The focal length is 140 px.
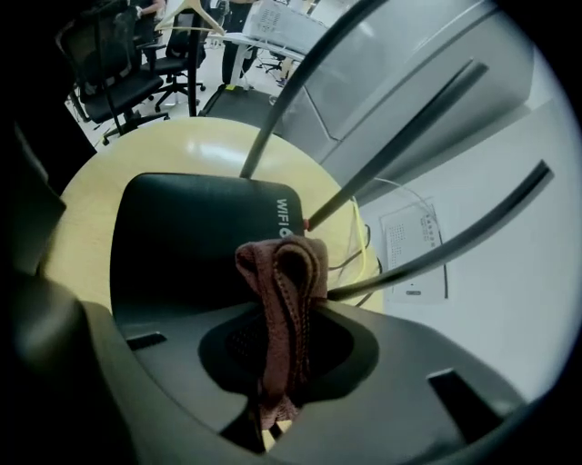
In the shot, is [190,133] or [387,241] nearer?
[190,133]

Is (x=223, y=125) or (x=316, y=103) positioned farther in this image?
(x=316, y=103)

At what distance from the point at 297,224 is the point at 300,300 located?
2.90 inches

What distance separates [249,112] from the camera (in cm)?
51.5

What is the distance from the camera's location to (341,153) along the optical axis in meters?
0.425

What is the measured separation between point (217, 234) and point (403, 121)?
1.776 feet

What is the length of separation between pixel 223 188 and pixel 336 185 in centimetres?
21.2

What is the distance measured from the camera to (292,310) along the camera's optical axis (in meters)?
0.082

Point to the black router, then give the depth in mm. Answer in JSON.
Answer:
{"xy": [187, 245], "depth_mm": 101}

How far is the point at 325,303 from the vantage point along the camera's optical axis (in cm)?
8.6

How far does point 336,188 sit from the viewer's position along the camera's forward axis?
252 mm

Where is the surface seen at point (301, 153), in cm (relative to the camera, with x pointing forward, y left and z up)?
(23.9, -1.4, 14.4)

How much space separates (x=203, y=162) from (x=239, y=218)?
0.390 ft

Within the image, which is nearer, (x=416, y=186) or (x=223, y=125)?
(x=223, y=125)

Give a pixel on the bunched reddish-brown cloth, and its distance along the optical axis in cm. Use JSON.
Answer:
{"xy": [278, 278], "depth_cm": 8.3}

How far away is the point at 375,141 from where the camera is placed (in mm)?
371

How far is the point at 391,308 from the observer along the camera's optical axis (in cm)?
36.8

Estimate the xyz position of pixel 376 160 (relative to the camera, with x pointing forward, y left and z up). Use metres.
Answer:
(0.081, -0.058, 0.048)

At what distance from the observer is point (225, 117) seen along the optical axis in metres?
0.451
